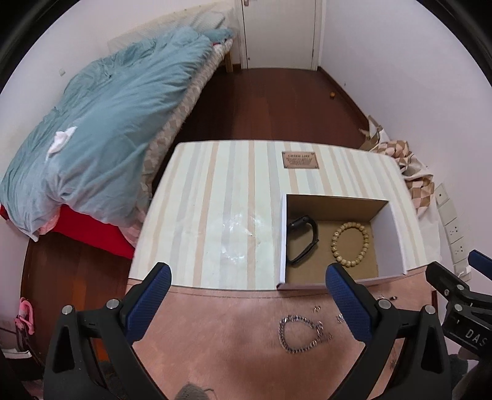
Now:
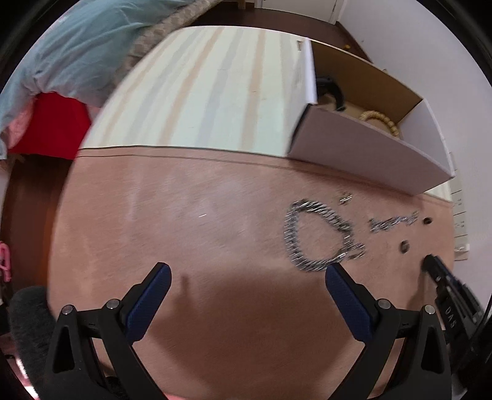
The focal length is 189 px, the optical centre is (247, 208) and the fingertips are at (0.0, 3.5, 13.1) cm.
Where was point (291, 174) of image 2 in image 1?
[280, 301]
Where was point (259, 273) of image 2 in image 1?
[265, 357]
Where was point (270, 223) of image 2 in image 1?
[268, 331]
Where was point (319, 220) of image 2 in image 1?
[299, 325]
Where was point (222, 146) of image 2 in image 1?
[235, 287]
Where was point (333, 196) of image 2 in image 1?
[309, 308]
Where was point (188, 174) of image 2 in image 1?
[215, 307]
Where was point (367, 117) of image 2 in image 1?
[339, 233]
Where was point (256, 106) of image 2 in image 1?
[254, 251]
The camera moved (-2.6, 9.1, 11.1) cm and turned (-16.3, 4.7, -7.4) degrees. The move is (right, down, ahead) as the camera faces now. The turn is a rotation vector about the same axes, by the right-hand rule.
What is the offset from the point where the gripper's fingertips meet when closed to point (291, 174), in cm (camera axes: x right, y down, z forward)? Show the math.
Same point in image 1: (280, 301)
Lens distortion: too large to triangulate
Depth: about 16.3 cm
Right of the camera: about 4.0 cm
Down from the camera: about -3.0 cm
From the fingertips = (right, down, depth) - fingertips = (4.0, -3.0, 16.3) - (0.0, 3.5, 13.1) = (4.0, -6.5, 3.2) cm
Is that point where the fingertips would close? no
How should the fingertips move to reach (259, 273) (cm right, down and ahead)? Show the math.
Same point in image 1: (265, 357)
Lens distortion: significant, but it mostly cancels in the depth
Without the rotation = (265, 357) rotated by (16.3, -4.7, 7.4) degrees = (235, 284)
Disparity in x = 235 - 259 = -24 px
Pixels from centre = 235 - 247 = -12 px
Depth = (focal length * move right - pixels from centre * move ahead) / disparity = (189 * (-2.6) - (-12) * 11.1) / (-24) = (-491.4 - (-133.2)) / (-24) = -358.2 / (-24) = 14.9 cm
Right of the camera: about 1.0 cm
Down from the camera: about 5.3 cm
From the fingertips = (right, down, depth) - fingertips = (1.0, 5.3, 14.9) - (0.0, 3.5, 13.1) = (1.0, 1.8, 1.8) cm
Is that point where the fingertips would close? no
